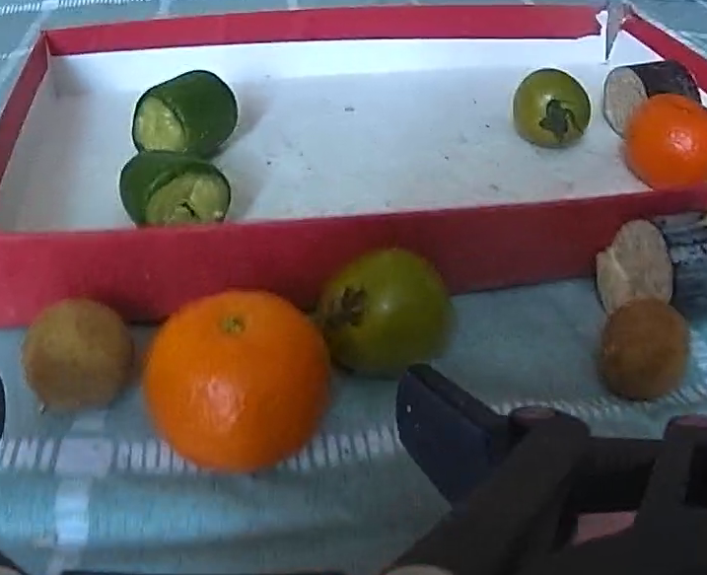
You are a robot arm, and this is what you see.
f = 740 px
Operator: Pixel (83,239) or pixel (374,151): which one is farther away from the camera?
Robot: pixel (374,151)
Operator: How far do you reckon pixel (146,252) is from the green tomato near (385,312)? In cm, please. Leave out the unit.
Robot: 6.3
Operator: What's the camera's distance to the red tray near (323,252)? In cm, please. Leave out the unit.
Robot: 19.5
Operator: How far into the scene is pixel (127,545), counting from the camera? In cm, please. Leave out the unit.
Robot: 14.6
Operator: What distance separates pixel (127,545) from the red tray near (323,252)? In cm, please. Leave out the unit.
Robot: 9.0
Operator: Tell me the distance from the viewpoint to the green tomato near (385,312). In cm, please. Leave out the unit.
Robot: 17.9
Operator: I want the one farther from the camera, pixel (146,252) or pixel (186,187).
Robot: pixel (186,187)
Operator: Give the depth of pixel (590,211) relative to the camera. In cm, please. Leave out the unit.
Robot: 20.9
